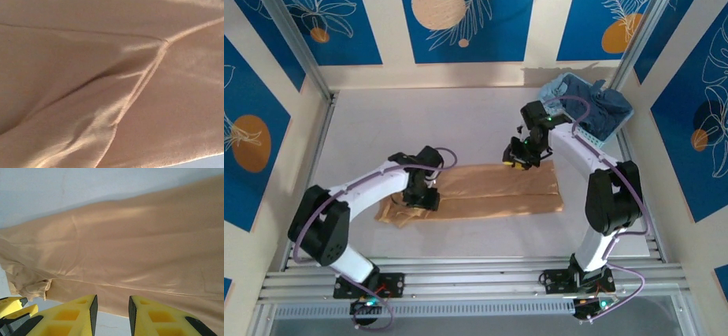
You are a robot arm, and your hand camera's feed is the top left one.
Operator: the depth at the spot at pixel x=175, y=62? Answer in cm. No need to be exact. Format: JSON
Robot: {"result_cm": 12}
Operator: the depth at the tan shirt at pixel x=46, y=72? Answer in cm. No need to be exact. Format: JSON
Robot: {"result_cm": 11}
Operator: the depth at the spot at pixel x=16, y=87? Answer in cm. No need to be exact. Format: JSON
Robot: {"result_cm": 12}
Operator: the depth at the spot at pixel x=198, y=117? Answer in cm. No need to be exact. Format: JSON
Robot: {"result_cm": 13}
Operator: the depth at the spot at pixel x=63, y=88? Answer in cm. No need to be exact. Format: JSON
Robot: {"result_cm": 12}
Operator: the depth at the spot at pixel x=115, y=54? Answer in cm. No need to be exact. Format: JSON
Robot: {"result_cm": 12}
